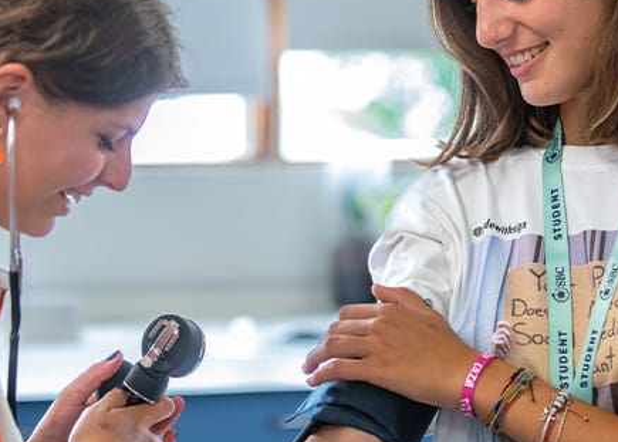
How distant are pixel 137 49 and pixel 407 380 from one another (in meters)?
0.50

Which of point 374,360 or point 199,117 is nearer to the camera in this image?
point 374,360

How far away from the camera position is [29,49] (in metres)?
1.20

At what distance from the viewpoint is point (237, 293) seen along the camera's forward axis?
153 inches

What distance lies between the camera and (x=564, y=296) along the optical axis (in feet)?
4.69

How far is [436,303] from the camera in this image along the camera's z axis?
1.51 metres

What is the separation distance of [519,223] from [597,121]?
164mm

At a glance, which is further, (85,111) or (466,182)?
(466,182)

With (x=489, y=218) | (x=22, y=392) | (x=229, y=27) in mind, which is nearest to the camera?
(x=489, y=218)

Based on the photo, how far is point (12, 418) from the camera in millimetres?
1176

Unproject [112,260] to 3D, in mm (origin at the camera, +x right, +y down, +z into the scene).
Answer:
(-645, 130, 3841)

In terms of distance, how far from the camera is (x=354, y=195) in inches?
154

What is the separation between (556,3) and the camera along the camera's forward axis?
1.43m

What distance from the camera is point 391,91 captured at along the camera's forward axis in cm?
402

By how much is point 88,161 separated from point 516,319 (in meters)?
0.56

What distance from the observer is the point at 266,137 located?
12.7ft

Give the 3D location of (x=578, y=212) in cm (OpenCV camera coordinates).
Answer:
(34, -1, 147)

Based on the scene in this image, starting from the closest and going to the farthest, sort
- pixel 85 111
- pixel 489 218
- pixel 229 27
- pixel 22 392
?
pixel 85 111, pixel 489 218, pixel 22 392, pixel 229 27

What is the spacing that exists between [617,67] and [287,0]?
7.67ft

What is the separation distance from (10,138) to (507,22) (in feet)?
2.07

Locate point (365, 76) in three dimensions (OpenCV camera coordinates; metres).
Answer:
(0.20, -0.50, 4.01)

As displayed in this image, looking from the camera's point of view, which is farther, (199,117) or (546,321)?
(199,117)

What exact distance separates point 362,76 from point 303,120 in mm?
259
